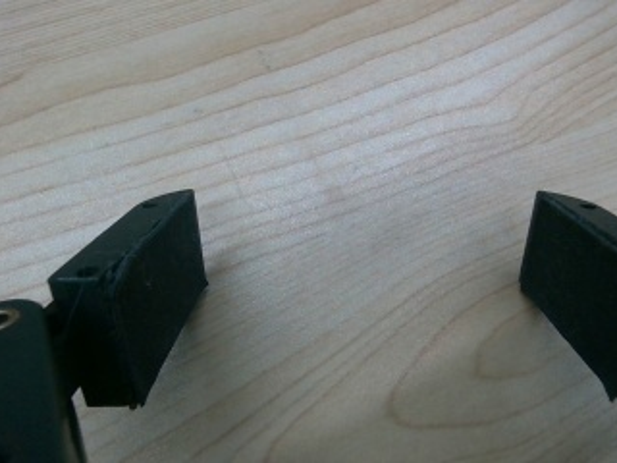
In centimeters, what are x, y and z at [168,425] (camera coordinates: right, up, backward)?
(-2.9, -4.1, -9.1)

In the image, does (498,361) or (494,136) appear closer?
(498,361)

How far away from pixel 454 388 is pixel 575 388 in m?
0.03

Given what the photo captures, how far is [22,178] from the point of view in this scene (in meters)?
0.12

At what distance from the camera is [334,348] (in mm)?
95

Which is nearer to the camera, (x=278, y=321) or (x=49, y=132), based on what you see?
(x=278, y=321)

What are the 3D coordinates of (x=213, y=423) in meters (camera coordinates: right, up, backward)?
(-0.020, -0.041, -0.090)

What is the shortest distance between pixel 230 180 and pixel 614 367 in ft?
0.31

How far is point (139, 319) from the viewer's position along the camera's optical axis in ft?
0.22

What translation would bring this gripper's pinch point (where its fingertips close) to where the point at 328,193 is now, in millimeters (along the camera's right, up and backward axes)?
(-7, 5, -4)

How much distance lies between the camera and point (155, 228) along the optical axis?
0.07 m

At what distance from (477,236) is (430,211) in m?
0.01

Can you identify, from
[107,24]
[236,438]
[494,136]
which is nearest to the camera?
[236,438]

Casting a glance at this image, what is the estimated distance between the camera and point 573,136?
11.5cm

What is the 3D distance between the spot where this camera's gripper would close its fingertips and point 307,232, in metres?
0.01

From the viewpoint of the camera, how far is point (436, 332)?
0.312ft

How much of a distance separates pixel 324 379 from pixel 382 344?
0.01 m

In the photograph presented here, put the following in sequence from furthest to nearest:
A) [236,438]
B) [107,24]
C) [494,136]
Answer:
[107,24] → [494,136] → [236,438]

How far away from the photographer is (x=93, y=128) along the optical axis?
0.12 metres

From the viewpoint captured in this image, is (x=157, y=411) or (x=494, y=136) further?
(x=494, y=136)

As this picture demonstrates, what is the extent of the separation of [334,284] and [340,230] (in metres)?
0.01

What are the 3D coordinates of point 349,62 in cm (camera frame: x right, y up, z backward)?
(1.3, 5.2, -12.9)

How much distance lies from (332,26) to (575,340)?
0.12 meters

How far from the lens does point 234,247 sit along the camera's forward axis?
0.11 metres

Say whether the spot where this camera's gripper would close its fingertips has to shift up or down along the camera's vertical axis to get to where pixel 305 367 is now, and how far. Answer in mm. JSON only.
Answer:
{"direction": "down", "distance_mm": 35}

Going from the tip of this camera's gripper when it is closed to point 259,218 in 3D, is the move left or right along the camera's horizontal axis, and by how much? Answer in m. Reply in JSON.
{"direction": "left", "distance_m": 0.025}

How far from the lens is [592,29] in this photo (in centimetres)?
13.0
